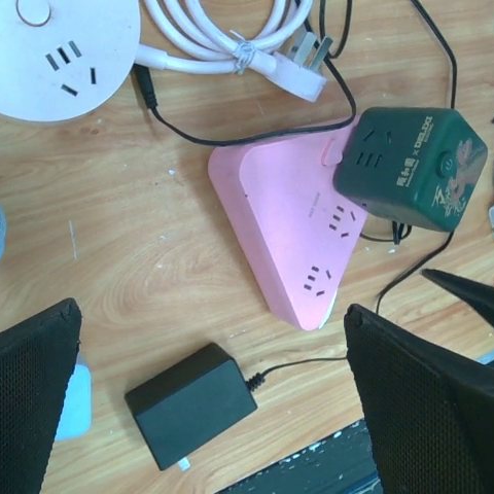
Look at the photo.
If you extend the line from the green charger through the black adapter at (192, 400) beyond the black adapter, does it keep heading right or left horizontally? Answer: Left.
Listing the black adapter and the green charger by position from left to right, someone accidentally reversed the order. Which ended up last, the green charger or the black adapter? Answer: The black adapter.
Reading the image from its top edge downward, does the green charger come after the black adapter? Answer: No.
